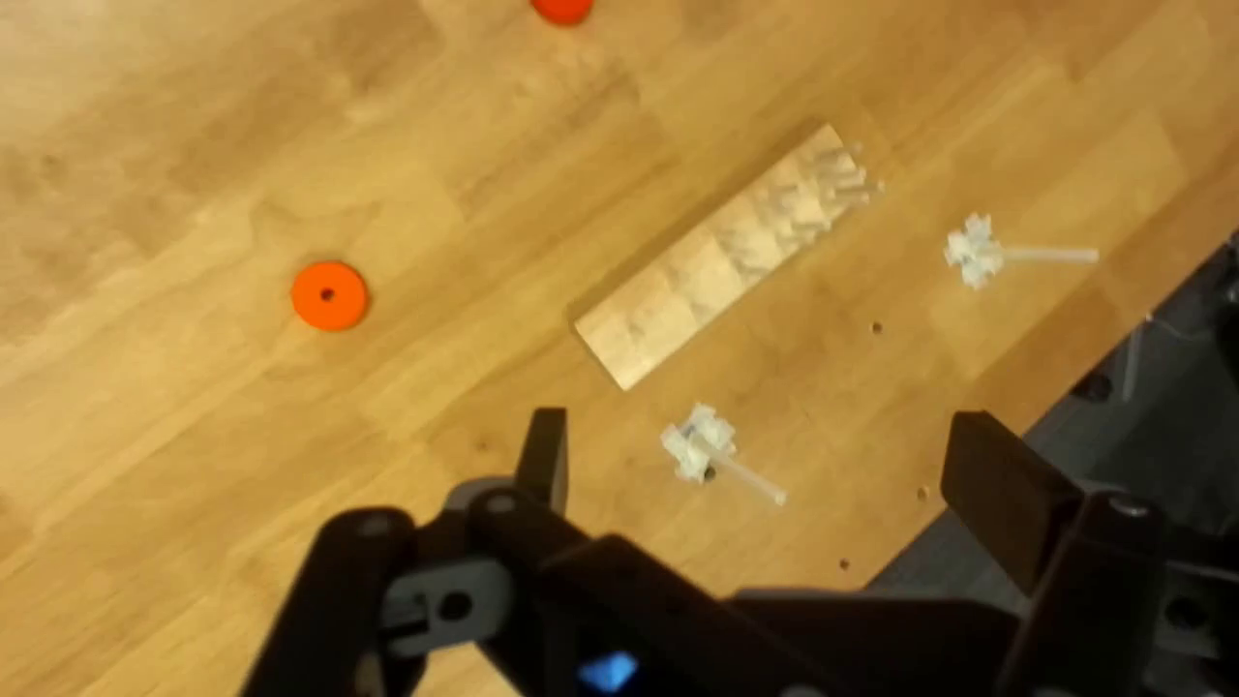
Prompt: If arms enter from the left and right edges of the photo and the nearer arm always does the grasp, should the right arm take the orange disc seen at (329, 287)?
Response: no

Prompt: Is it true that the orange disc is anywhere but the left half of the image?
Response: no

